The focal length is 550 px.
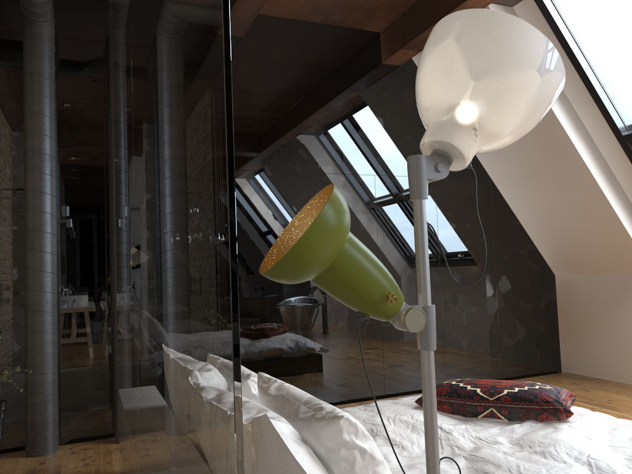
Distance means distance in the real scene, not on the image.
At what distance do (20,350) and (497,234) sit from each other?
170 inches

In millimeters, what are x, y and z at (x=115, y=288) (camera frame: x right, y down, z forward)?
(-1419, 365, 3877)

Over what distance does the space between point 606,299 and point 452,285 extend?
1461 mm

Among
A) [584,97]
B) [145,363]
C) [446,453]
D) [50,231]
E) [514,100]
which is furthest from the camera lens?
[584,97]

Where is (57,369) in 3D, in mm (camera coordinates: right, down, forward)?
(-1767, 906, 3744)

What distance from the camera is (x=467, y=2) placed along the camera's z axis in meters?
4.02

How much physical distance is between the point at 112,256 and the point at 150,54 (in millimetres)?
2752

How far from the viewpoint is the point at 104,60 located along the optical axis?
4.18 meters

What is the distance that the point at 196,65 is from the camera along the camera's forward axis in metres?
0.85

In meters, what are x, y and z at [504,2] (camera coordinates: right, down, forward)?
(1.47, -1.84, 4.28)

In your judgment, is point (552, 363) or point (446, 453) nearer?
point (446, 453)

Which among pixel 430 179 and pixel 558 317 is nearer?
pixel 430 179

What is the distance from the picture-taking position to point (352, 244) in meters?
0.85

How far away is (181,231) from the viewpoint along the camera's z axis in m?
1.00

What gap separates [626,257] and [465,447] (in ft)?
11.2

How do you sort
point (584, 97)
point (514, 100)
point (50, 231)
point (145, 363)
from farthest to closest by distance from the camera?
point (584, 97), point (50, 231), point (145, 363), point (514, 100)

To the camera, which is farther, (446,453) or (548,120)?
(548,120)

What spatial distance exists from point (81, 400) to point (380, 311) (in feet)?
12.2

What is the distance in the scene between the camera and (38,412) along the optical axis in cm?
360

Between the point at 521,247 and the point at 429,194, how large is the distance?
1213mm

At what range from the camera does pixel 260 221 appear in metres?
4.57

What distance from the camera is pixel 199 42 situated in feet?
2.70

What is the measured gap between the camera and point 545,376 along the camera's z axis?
17.9 feet
